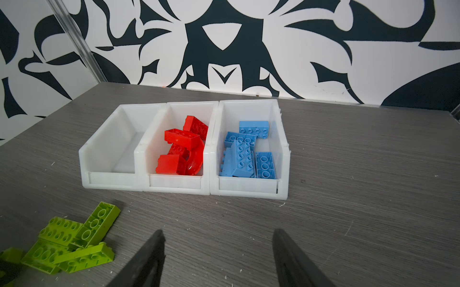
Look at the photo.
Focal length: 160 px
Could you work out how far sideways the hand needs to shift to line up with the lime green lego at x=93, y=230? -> 0.200 meters to the left
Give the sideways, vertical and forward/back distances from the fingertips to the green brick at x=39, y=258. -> 0.265 meters to the left, 0.159 meters down, 0.081 meters forward
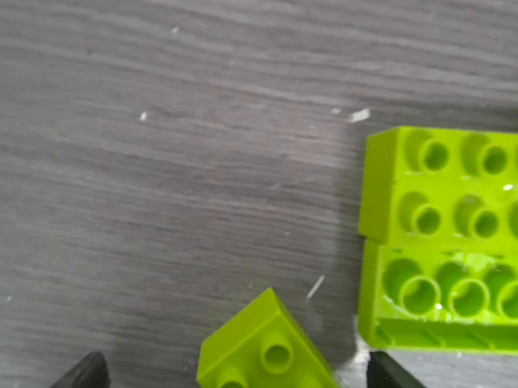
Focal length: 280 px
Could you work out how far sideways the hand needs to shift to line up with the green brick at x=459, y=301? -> 0.076 meters to the right
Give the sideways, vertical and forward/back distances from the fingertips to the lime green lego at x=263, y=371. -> 0.010 meters to the right, 0.012 meters up, 0.008 meters back
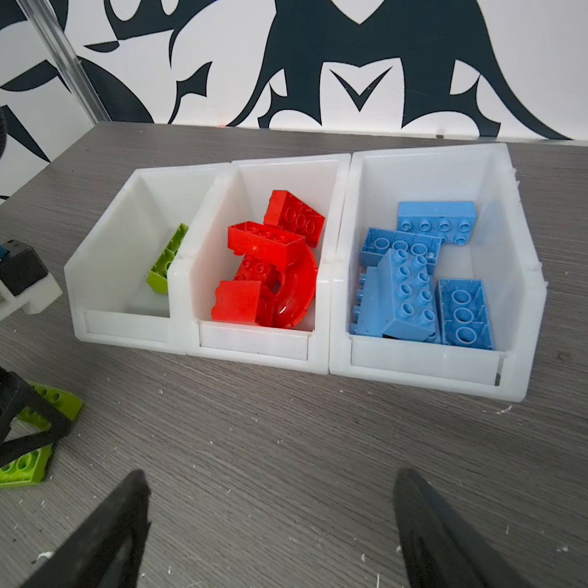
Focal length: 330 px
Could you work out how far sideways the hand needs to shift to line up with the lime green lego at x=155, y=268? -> 0.123 meters to the left
